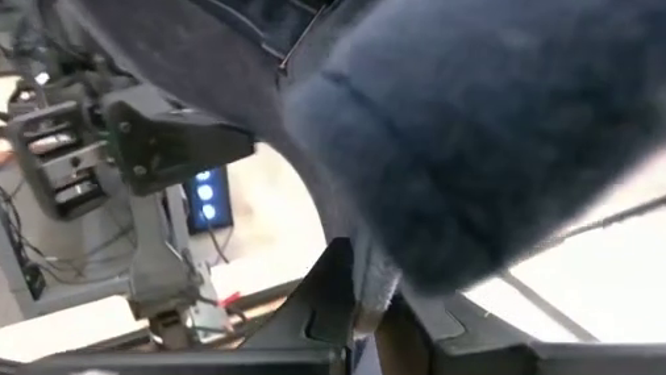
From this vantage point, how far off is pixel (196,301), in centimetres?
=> Roughly 62.4 cm.
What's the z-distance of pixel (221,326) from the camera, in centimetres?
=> Roughly 64.9 cm.
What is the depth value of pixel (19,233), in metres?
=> It's 1.382 m away.
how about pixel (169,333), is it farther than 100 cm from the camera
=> No.
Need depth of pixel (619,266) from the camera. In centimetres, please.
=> Depth: 202.0 cm.
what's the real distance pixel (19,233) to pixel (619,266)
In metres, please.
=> roughly 2.487 m
